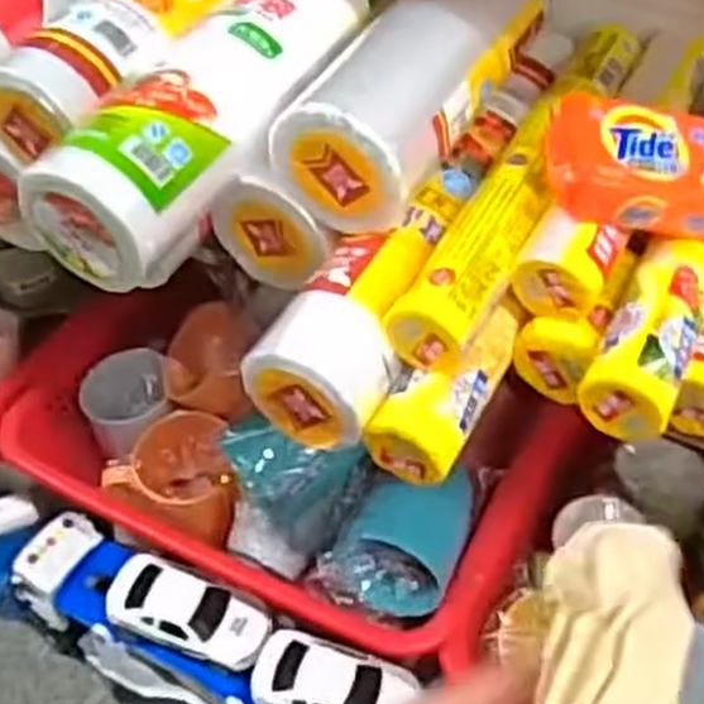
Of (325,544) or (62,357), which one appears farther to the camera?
(62,357)

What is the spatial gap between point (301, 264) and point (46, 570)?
1.557 feet

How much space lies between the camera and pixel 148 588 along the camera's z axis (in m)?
0.880

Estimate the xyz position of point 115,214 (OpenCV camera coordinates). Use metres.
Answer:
(-0.118, -0.069, 0.507)

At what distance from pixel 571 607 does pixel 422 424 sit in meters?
0.226

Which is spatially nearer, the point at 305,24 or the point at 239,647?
the point at 305,24

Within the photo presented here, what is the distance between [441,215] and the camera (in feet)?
1.939

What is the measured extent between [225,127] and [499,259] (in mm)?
171

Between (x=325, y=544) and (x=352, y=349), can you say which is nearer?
(x=352, y=349)

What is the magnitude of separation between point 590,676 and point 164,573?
637 millimetres

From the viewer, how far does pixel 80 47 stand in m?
0.583

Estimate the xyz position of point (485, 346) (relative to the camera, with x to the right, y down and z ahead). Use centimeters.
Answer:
(7.4, -0.3, 56.1)

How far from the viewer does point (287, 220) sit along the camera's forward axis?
1.971ft

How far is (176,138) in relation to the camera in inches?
20.97

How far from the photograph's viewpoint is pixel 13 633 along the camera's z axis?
3.386 ft

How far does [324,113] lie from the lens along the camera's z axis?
0.524 m

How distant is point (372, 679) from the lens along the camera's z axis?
0.818 meters

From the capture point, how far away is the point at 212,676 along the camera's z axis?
33.48 inches

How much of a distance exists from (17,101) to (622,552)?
0.435 metres

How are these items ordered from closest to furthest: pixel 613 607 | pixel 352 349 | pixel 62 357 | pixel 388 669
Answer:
pixel 613 607
pixel 352 349
pixel 388 669
pixel 62 357

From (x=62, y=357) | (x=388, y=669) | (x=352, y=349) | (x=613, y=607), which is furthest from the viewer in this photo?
(x=62, y=357)

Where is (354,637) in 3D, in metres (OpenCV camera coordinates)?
(0.003, 0.228, 0.836)

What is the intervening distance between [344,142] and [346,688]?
46.7 cm
